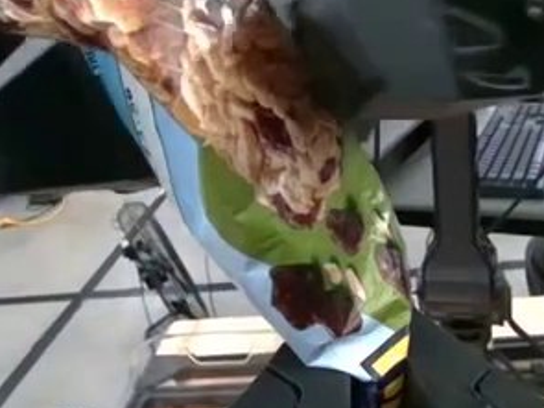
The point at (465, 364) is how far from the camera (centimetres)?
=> I'd say 7.4 cm.
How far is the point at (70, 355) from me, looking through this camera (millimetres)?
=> Estimated at 2369 mm.
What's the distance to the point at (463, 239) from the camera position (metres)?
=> Estimated at 0.583 m.
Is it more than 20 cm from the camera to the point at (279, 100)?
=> no
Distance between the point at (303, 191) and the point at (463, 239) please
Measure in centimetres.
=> Somewhere around 53.4 cm.
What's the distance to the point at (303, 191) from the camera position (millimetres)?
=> Depth: 84 mm.
